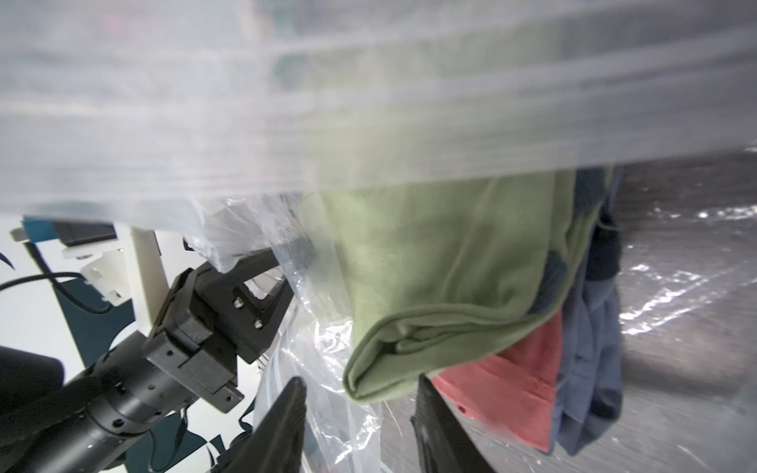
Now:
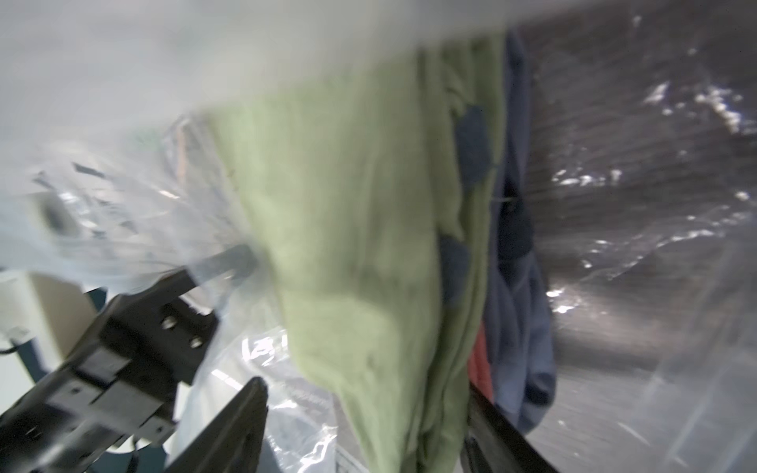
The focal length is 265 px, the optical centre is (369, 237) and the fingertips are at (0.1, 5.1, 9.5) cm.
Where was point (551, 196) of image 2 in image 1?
[640, 226]
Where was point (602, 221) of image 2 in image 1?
[689, 254]
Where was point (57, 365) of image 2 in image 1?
[151, 327]
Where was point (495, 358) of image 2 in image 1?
[569, 369]
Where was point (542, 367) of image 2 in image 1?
[609, 384]
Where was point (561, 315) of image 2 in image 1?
[631, 337]
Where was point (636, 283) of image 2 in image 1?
[718, 316]
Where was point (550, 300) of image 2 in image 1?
[622, 322]
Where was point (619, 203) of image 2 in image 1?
[709, 240]
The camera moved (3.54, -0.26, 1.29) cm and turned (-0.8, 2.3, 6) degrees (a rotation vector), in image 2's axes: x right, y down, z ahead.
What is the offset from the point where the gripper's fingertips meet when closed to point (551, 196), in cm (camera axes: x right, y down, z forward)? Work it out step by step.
Same point in image 1: (640, 226)
Lens distortion: small
Without the rotation = (640, 226) rotated by (0.8, -2.3, -6) degrees = (617, 196)
Shift in x = 617 − 551 = 66 px
Pixels from centre = 617 − 369 = 248 px
Depth = (focal length × move right − pixels from centre × move ahead) ÷ shift = (265 × 3.54 − 248 × 1.29) ÷ 66 = (938.1 − 319.92) ÷ 66 = 618.18 ÷ 66 = 9.4 cm
Right of the camera ≈ 6.4 cm
Down from the camera ≈ -1.3 cm
From the fingertips = (right, down, depth) − fingertips = (6.4, -1.3, 9.4) − (0.1, 5.1, 9.5) = (6.3, -6.4, -0.1) cm
Between the fingers? no
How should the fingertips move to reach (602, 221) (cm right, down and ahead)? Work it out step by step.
Same point in image 1: (689, 254)
Lens distortion: small
Without the rotation = (689, 254) rotated by (0.8, -2.3, -6) degrees = (664, 218)
Shift in x = 664 − 602 = 62 px
Pixels from centre = 664 − 369 = 295 px
Depth = (focal length × move right − pixels from centre × move ahead) ÷ shift = (265 × 3.54 − 295 × 1.29) ÷ 62 = (938.1 − 380.55) ÷ 62 = 557.55 ÷ 62 = 9.0 cm
Right of the camera = (x − centre x) × depth ÷ focal length = (602 − 369) × 9.0 ÷ 265 = 7.9 cm
Down from the camera = (y − centre y) × depth ÷ focal length = (221 − 237) × 9.0 ÷ 265 = -0.5 cm
From the fingertips = (right, down, depth) − fingertips = (7.9, -0.5, 9.0) − (0.1, 5.1, 9.5) = (7.8, -5.6, -0.5) cm
Between the fingers? no
